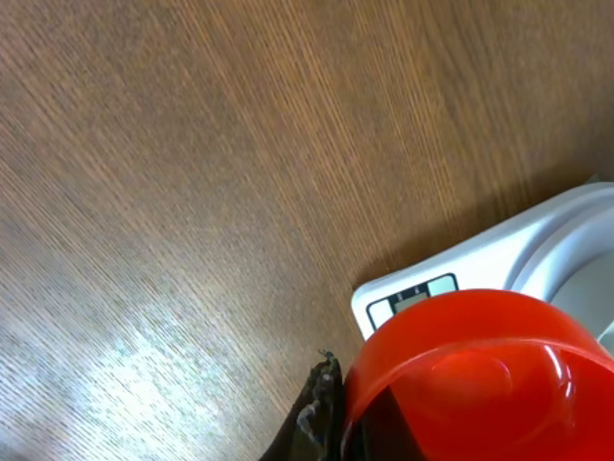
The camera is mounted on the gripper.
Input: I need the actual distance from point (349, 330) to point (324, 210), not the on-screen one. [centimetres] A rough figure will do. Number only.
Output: 9
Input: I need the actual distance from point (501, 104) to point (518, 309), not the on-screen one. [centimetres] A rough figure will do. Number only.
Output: 19
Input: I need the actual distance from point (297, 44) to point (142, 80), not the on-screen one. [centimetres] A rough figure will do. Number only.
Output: 7
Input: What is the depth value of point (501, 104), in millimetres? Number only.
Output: 238
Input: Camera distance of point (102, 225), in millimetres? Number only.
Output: 221
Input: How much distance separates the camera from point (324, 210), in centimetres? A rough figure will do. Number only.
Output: 24
